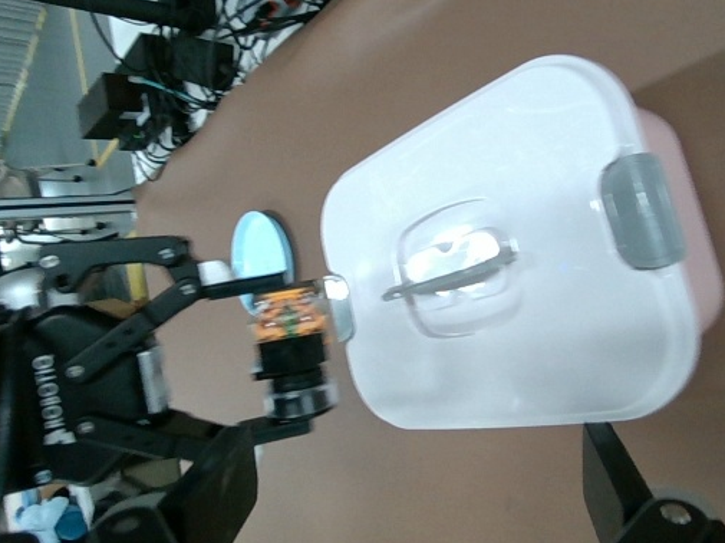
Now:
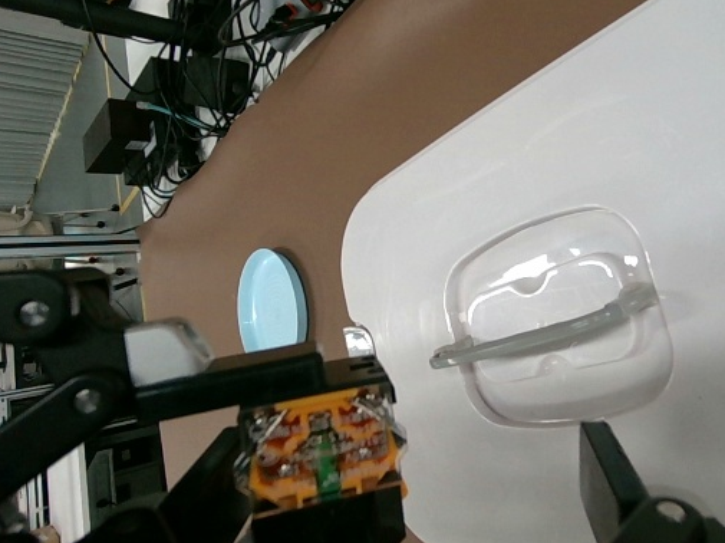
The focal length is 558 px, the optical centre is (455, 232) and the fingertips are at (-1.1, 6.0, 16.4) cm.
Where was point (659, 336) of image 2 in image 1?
[517, 279]
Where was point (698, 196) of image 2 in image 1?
[537, 195]
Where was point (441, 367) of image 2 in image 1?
[390, 299]
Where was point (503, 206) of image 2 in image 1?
[430, 194]
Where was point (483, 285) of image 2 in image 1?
[418, 246]
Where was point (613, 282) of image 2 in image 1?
[494, 246]
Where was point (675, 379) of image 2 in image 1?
[523, 305]
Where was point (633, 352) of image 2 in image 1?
[503, 289]
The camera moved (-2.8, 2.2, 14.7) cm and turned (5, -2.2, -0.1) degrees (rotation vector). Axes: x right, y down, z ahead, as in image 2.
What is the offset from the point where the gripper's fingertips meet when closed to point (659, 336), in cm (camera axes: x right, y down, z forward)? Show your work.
In image 1: (517, 279)
Lens distortion: small
Corrected for the turn = (517, 279) rotated by (-5, 2.2, 0.1) degrees = (540, 329)
Parallax in x = 540 − 659 = -119 px
Pixels from centre = 540 − 455 = 85 px
Depth = (focal length × move right − pixels from centre × move ahead) / parallax = (558 × (-2.8) − 85 × 14.7) / (-119) = (-1562.4 − 1249.5) / (-119) = -2811.9 / (-119) = 23.6 cm
Right of the camera = (x − centre x) × depth / focal length = (659 − 455) × 23.6 / 558 = 8.6 cm
Down from the camera = (y − centre y) × depth / focal length = (336 − 232) × 23.6 / 558 = 4.4 cm
From the fingertips = (right, down, depth) − fingertips = (8.6, 4.4, 23.6) − (-1.1, 6.0, 16.4) = (9.7, -1.6, 7.2) cm
Between the fingers? no
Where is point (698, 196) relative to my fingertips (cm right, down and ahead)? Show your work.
In image 1: (537, 195)
Lens distortion: small
Corrected for the turn = (537, 195) rotated by (-5, 2.2, 0.1) degrees = (559, 244)
Parallax in x = 559 − 698 = -139 px
Pixels from centre = 559 − 455 = 104 px
Depth = (focal length × move right − pixels from centre × move ahead) / parallax = (558 × (-2.8) − 104 × 14.7) / (-139) = (-1562.4 − 1528.8) / (-139) = -3091.2 / (-139) = 22.2 cm
Right of the camera = (x − centre x) × depth / focal length = (698 − 455) × 22.2 / 558 = 9.7 cm
Down from the camera = (y − centre y) × depth / focal length = (196 − 232) × 22.2 / 558 = -1.4 cm
From the fingertips = (right, down, depth) − fingertips = (9.7, -1.4, 22.2) − (-1.1, 6.0, 16.4) = (10.8, -7.4, 5.8) cm
Between the fingers? no
